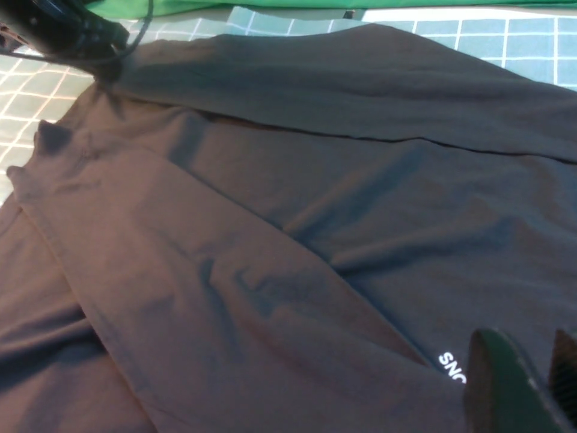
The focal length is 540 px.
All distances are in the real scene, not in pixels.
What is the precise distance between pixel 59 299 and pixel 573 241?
42.0cm

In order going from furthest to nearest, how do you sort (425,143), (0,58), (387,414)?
(0,58), (425,143), (387,414)

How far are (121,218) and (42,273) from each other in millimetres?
85

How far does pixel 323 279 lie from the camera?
411 mm

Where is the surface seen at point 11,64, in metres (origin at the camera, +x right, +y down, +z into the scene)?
(-0.388, -0.213, 0.807)

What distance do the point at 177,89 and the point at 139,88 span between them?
46 millimetres

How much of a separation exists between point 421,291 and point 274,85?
28.9 cm

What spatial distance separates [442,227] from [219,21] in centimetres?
43.8

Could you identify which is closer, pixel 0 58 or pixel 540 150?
pixel 540 150

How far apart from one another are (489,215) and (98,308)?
1.058 feet

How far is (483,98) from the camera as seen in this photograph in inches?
18.76

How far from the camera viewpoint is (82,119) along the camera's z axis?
2.064ft

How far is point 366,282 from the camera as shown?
40.7 cm

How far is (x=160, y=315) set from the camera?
44.2cm

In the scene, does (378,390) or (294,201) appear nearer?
(378,390)

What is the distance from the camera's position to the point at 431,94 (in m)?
0.497

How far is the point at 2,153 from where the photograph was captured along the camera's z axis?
671 millimetres

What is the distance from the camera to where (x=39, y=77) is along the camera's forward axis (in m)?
0.759

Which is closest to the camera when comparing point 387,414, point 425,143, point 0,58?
point 387,414

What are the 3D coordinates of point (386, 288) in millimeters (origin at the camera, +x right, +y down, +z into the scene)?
(73, 54, 400)

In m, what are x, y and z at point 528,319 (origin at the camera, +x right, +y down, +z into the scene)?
(0.160, 0.069, 0.353)

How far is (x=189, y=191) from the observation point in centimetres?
51.4
